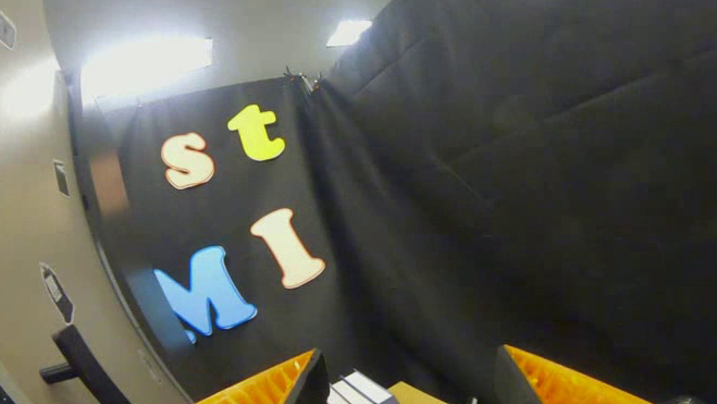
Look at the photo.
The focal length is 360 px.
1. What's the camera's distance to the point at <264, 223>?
114.5 cm, roughly.
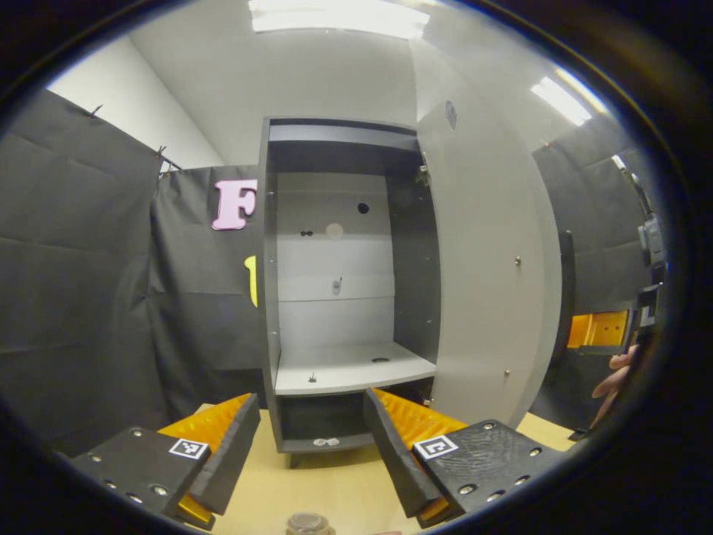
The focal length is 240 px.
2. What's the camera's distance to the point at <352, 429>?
49.2 cm, roughly.
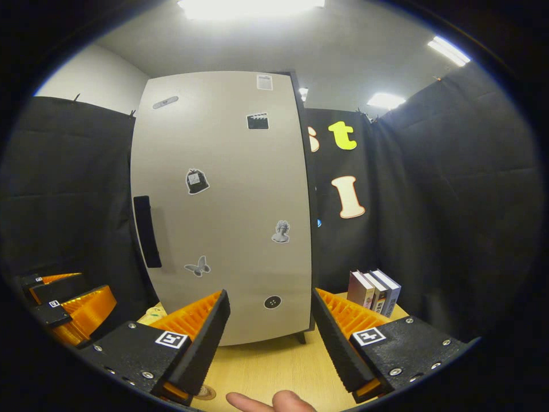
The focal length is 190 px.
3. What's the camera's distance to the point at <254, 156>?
33.2 cm, roughly.
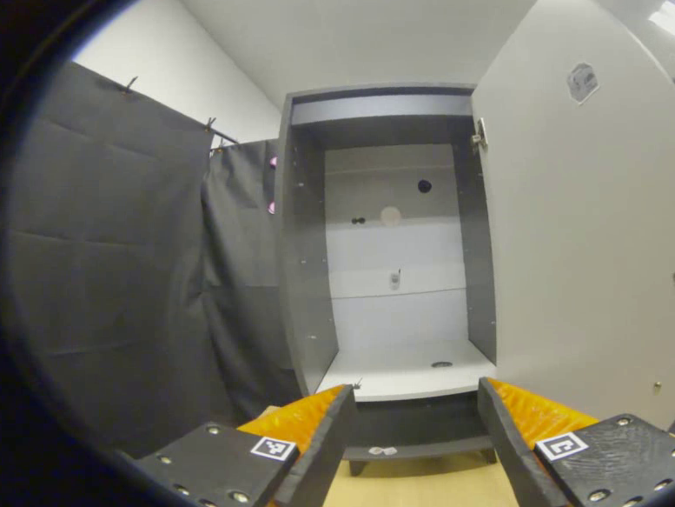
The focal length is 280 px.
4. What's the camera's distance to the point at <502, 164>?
35.9 cm, roughly.
